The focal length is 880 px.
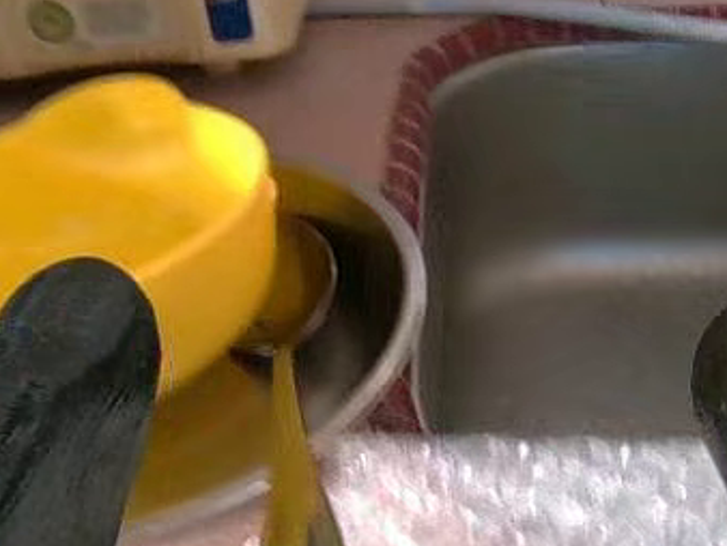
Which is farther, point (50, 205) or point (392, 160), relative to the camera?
point (392, 160)

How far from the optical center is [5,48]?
15.16 inches

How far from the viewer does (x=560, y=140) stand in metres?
0.472

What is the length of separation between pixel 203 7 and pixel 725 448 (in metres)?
0.325

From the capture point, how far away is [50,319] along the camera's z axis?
8.6 cm

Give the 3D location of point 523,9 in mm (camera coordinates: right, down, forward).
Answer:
(84, -139, 454)

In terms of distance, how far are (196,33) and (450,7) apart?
15.0 cm

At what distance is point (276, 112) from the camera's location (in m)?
0.386

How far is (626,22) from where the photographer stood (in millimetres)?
443

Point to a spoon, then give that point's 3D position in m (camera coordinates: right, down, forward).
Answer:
(293, 519), at (-0.014, 0.048, 0.169)

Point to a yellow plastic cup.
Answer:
[78, 226]

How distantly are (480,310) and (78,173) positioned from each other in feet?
0.856

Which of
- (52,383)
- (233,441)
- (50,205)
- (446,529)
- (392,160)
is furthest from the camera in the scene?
(392,160)

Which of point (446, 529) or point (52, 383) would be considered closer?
point (52, 383)

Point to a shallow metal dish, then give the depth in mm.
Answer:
(377, 314), 241 mm

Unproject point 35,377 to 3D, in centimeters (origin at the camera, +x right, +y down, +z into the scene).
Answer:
(-2.9, 0.9, 7.6)

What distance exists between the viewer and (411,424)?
24.6 cm

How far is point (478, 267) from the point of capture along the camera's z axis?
0.484 m

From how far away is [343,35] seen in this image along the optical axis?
453 mm

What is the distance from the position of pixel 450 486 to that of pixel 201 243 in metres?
0.083
